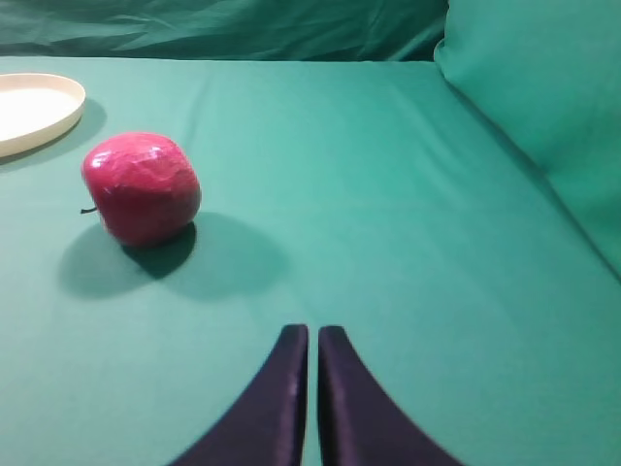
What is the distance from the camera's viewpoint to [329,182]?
0.483 meters

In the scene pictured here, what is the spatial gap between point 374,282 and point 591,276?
17.3 cm

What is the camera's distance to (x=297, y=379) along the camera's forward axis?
0.091m

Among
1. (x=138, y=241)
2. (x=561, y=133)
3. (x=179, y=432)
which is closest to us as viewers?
(x=179, y=432)

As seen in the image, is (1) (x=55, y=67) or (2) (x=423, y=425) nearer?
(2) (x=423, y=425)

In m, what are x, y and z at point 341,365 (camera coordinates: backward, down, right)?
(-0.096, 0.027, 0.007)

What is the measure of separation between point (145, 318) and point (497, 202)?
333 millimetres

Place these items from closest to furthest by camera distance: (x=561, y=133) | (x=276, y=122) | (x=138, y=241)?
(x=138, y=241)
(x=561, y=133)
(x=276, y=122)

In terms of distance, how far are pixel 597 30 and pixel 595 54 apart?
0.020 metres

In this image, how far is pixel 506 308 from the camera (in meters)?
0.353

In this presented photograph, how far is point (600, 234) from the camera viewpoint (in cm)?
40.1

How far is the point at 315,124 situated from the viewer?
584 millimetres

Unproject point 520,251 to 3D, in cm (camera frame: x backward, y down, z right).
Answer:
(-40.2, 1.9, 17.8)

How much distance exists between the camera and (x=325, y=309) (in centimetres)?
34.8

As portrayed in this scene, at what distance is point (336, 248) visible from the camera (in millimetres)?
403

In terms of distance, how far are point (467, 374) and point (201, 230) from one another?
24.2cm

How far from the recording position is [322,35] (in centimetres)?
78.5

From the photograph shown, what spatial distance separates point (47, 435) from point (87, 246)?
0.166 meters

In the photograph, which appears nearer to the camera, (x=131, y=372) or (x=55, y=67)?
(x=131, y=372)

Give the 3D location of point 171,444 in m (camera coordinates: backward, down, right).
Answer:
(-0.268, 0.120, -0.076)

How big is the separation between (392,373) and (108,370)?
0.181 m

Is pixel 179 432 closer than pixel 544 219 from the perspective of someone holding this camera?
Yes

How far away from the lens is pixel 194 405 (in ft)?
0.938
